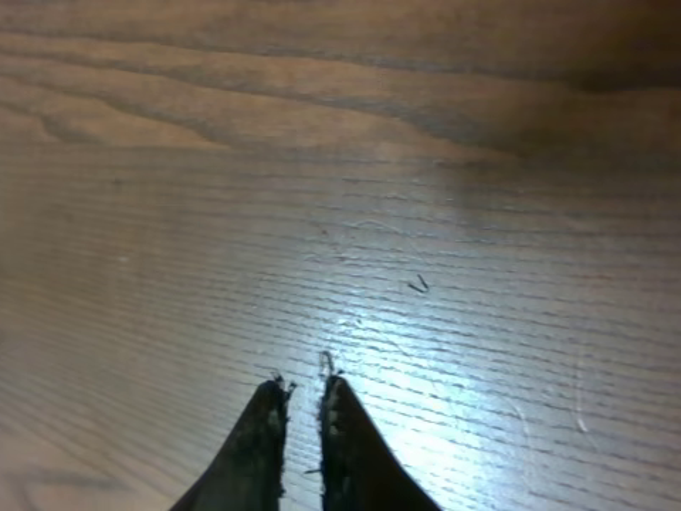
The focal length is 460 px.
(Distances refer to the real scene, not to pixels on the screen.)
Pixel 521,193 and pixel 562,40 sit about 1.7 inches from each other.
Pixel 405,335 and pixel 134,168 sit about 5.3 inches from each other.
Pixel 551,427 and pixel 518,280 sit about 2.0 inches from each other.
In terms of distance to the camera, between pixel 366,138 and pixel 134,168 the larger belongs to pixel 134,168.
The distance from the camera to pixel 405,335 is 6.5 inches.
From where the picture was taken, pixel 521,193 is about 5.7 inches away.
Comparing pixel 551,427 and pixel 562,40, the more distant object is pixel 551,427.
